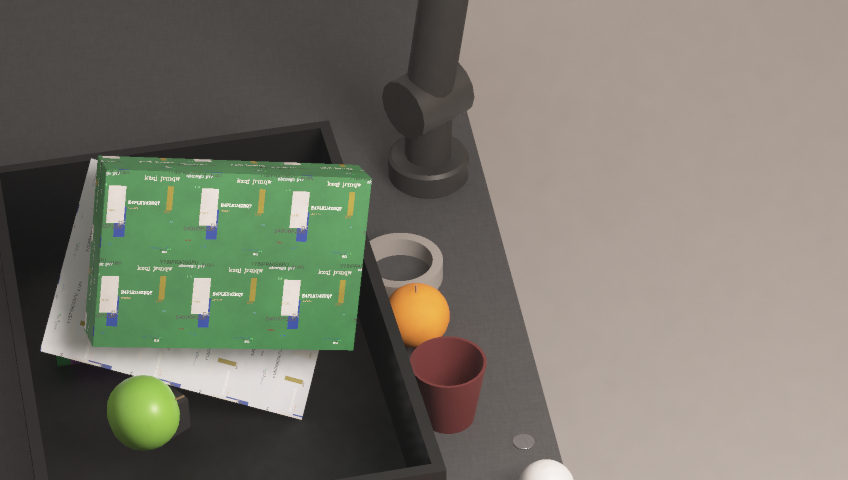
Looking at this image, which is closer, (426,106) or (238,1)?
(426,106)

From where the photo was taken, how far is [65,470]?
2638 millimetres

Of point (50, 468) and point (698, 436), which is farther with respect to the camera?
point (698, 436)

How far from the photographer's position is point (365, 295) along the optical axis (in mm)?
2752

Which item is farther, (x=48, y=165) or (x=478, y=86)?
(x=478, y=86)

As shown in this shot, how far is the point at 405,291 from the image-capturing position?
9.067 feet

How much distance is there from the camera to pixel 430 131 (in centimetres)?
295.5

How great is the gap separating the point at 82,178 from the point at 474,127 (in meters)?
1.480

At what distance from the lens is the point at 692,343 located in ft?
12.592

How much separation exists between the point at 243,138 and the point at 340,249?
0.335 meters

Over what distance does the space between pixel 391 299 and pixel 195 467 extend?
0.981 ft

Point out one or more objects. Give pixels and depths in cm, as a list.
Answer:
- box (226, 254): 257.8 cm
- coin (523, 441): 267.0 cm

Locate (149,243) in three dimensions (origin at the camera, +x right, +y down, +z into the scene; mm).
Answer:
(-282, 4, 2550)

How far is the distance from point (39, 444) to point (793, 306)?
1.708 m

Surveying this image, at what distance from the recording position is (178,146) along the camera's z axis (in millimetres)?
2884

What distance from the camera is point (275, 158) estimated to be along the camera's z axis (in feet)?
9.592

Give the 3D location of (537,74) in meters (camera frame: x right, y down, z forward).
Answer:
(0.201, -0.293, 4.392)

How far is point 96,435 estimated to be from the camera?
2.679m
